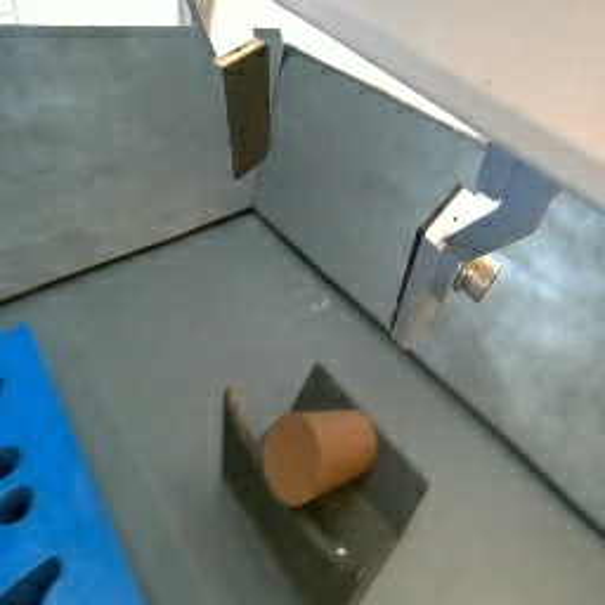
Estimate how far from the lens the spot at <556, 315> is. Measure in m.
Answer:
That's 0.359 m.
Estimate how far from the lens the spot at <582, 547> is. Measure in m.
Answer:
That's 0.305 m.
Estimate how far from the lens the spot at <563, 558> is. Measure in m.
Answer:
That's 0.296 m.
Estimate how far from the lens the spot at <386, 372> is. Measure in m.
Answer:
That's 0.396 m.
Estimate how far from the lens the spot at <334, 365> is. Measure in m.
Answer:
That's 0.391 m.
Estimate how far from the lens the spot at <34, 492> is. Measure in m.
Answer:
That's 0.216 m.
